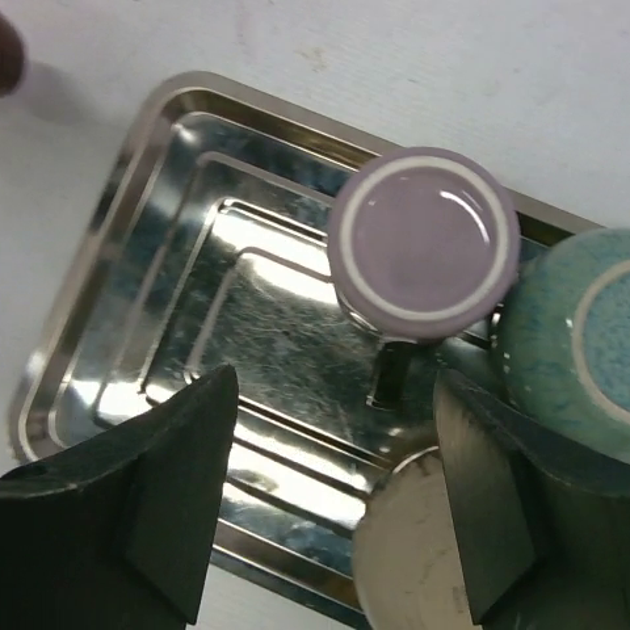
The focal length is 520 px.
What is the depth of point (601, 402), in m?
0.21
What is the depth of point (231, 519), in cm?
29.6
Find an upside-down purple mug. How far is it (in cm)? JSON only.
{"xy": [424, 243], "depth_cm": 21.6}
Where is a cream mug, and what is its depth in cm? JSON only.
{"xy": [414, 557], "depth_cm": 20.7}
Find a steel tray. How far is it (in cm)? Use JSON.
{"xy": [112, 341], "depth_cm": 30.5}
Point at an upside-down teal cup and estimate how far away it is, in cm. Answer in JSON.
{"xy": [617, 341], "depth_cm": 21.1}
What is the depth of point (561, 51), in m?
0.30
